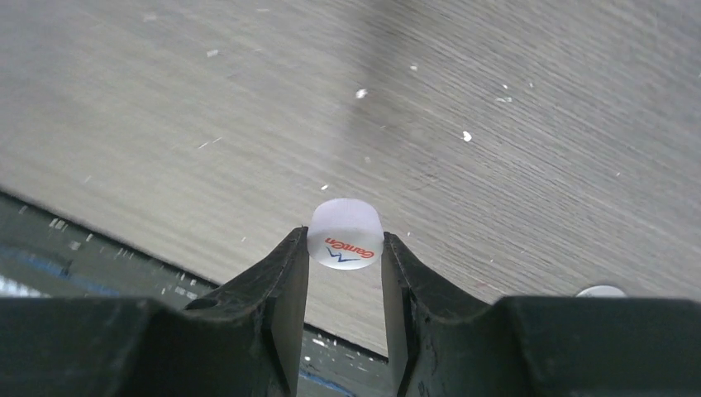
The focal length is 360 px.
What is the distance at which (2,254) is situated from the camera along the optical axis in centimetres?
30.6

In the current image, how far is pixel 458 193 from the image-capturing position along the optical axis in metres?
0.208

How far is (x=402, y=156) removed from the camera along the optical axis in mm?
201

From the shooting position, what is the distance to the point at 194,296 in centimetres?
29.9

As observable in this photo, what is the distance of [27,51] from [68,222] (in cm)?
13.1

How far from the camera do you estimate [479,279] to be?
0.788 feet

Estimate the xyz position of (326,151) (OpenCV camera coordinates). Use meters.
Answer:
(-0.015, -0.028, 0.207)

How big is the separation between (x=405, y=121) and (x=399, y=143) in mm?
13

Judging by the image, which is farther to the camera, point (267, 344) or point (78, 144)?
point (78, 144)

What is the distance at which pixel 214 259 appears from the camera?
0.271m

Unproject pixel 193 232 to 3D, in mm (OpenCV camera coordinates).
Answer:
(-116, 24, 259)

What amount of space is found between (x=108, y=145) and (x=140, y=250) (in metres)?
0.091

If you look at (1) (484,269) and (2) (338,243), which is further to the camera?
(1) (484,269)

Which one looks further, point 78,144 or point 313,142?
point 78,144

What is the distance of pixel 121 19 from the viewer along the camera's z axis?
0.184 metres

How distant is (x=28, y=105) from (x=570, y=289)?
1.203ft

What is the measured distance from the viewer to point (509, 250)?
22.3 centimetres

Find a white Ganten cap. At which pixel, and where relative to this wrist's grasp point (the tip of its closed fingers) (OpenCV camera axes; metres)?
(345, 234), offset (0.001, -0.004, -0.021)
